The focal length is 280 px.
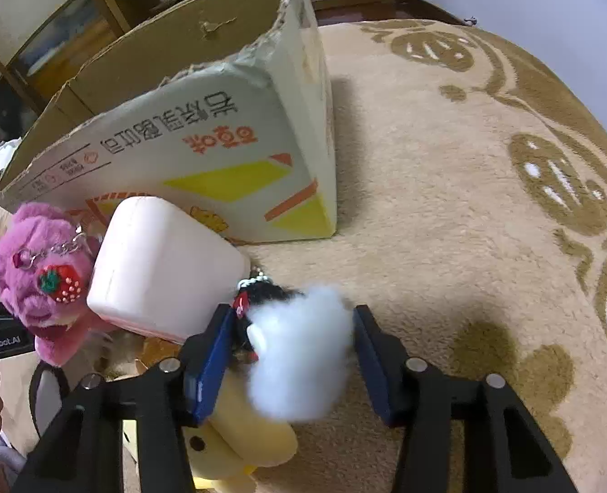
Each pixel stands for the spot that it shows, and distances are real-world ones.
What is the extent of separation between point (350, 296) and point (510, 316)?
88mm

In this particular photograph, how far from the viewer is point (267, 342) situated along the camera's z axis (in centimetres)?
9.5

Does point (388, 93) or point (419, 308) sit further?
point (388, 93)

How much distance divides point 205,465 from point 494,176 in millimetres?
217

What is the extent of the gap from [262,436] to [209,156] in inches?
4.20

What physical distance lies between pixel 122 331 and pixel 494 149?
28.7cm

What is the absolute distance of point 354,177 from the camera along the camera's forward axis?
0.538 feet

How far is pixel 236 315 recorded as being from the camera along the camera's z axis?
0.357ft

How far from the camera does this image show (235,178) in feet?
0.34

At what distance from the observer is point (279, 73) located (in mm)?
65

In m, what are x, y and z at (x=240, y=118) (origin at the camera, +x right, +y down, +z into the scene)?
(-0.019, -0.038, 0.076)

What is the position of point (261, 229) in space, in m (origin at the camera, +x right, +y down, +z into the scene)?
(-0.022, -0.009, 0.144)

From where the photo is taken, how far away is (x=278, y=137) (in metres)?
0.09

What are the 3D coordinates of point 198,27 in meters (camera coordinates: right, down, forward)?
(-0.077, -0.163, 0.150)

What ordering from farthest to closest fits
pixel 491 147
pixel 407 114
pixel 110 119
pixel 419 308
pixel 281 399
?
pixel 407 114, pixel 491 147, pixel 419 308, pixel 281 399, pixel 110 119

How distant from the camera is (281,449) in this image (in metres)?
0.09

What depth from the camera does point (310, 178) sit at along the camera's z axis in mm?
106

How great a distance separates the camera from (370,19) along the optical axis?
1.21 metres

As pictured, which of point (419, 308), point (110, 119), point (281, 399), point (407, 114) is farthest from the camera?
point (407, 114)

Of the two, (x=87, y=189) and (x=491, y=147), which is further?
(x=491, y=147)

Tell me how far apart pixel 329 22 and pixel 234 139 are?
68.52 inches

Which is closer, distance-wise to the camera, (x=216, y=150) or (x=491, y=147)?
(x=216, y=150)

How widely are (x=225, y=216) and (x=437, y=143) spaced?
14.1 cm
